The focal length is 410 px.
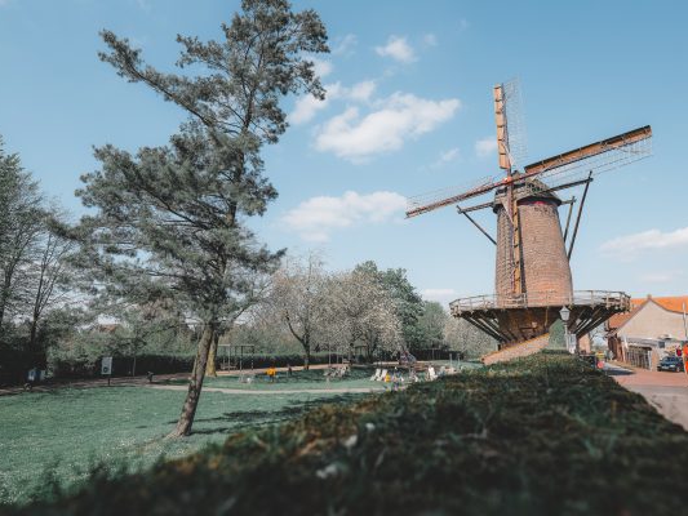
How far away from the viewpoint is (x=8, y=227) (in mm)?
28791

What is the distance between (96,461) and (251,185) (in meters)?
9.21

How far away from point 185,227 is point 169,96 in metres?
4.65

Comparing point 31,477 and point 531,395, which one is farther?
point 31,477

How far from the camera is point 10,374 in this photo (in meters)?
30.2

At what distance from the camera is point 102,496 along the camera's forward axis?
1.50 meters

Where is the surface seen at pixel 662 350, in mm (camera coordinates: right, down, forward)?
(32340, 9364, 40968)

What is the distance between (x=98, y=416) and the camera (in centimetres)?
1913

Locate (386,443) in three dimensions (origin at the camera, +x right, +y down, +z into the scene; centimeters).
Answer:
(22, 96, 214)

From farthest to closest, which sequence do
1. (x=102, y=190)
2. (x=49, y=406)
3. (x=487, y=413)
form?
(x=49, y=406) > (x=102, y=190) > (x=487, y=413)

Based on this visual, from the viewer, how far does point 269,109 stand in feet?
50.8

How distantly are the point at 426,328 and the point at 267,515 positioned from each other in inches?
3153

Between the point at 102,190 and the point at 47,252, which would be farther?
the point at 47,252

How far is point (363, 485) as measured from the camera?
1.54 metres

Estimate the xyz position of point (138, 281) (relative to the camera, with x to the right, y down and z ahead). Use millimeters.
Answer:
(-6204, 726, 12778)

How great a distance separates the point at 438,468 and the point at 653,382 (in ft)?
100.0

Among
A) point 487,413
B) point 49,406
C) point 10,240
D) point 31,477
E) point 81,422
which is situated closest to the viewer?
point 487,413

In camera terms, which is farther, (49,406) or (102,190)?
(49,406)

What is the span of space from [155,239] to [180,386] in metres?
23.5

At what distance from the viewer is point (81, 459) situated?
10.7 meters

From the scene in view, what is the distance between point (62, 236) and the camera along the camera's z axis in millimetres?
13567

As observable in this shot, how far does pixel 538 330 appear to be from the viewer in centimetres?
2423

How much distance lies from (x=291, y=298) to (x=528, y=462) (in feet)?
134
